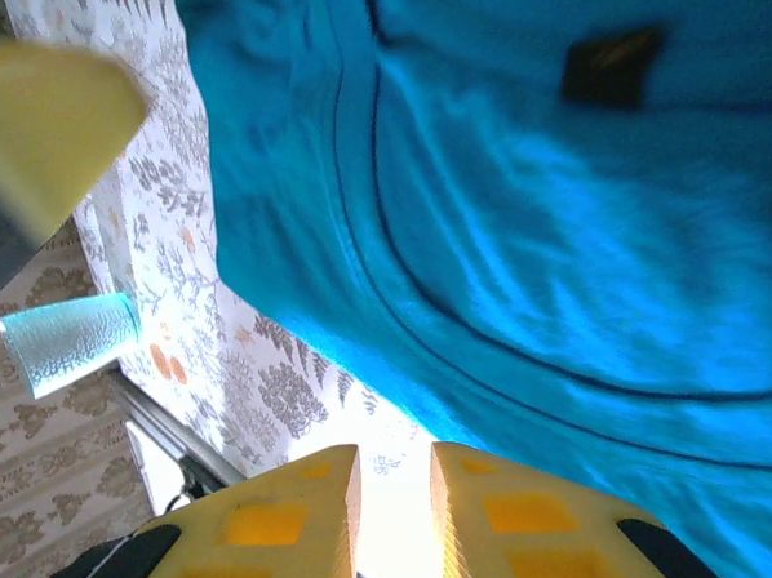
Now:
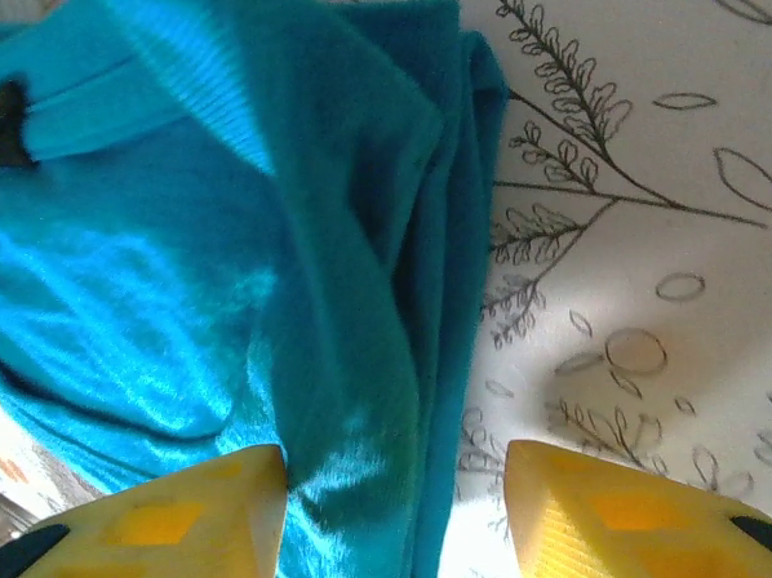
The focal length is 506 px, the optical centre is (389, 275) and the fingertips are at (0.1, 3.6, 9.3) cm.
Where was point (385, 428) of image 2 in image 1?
out of view
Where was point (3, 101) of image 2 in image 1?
[641, 41]
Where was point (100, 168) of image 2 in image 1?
[746, 119]
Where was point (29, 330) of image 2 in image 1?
[499, 256]
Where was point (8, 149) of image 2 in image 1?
[619, 86]
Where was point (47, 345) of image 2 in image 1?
[505, 274]
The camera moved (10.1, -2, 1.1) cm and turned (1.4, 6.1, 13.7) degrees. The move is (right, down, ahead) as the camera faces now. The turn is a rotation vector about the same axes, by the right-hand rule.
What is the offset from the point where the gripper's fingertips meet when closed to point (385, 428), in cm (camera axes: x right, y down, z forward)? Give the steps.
Match in image 1: out of view, so can't triangulate
Estimated depth ≈ 7.6 cm
Right of the camera = (x − centre x) × depth ÷ focal length = (385 − 389) × 7.6 ÷ 506 = -0.1 cm
Down from the camera = (y − centre y) × depth ÷ focal length = (428 − 275) × 7.6 ÷ 506 = 2.3 cm
From the fingertips = (right, down, depth) − fingertips = (-0.1, 2.3, 7.6) − (0.1, 3.6, 9.3) = (-0.2, -1.3, -1.7) cm
If I closed now, would that point be between the fingertips? no
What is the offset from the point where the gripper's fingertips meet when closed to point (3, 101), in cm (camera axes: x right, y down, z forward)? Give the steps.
Match in image 1: (641, 41)
Lens distortion: small
With the camera's turn undone = (641, 41) rotated by (-1.4, -6.1, -13.7) degrees = (518, 21)
Disparity in x = 518 − 3 = 515 px
Pixels from centre = 518 − 389 = 129 px
Depth = (focal length × move right − pixels from centre × move ahead) ÷ disparity = (506 × 10.1 − 129 × 1.1) ÷ 515 = (5110.6 − 141.9) ÷ 515 = 4968.7 ÷ 515 = 9.6 cm
Right of the camera ≈ -7.5 cm
Down from the camera ≈ -3.4 cm
From the fingertips = (right, down, depth) − fingertips = (-7.5, -3.4, 9.6) − (0.1, 3.6, 9.3) = (-7.6, -7.0, 0.3) cm
If I closed now, would that point be between the fingertips? no
